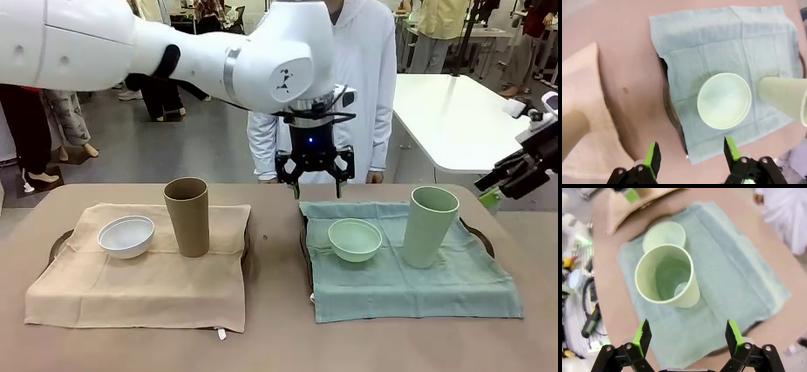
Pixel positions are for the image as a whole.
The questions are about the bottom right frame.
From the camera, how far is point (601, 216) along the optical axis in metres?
0.55

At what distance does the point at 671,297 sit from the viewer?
33.5cm

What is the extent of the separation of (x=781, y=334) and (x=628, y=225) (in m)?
0.60

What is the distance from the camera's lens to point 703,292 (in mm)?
324

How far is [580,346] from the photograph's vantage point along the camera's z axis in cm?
53.6

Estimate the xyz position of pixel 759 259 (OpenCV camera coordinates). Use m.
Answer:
(0.189, -0.061, 0.320)

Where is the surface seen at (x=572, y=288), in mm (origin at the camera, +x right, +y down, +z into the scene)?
(-672, 34, 624)

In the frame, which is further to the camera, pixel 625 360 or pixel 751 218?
pixel 751 218

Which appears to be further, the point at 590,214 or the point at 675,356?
the point at 590,214

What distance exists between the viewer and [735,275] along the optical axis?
318 millimetres

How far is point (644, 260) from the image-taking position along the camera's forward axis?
0.21 meters

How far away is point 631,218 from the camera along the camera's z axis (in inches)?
18.67

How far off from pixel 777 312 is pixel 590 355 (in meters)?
0.64

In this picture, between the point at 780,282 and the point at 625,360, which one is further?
the point at 780,282

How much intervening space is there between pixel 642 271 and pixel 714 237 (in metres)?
0.23

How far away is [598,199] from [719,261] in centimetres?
85.0

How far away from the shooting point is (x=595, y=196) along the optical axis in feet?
8.01
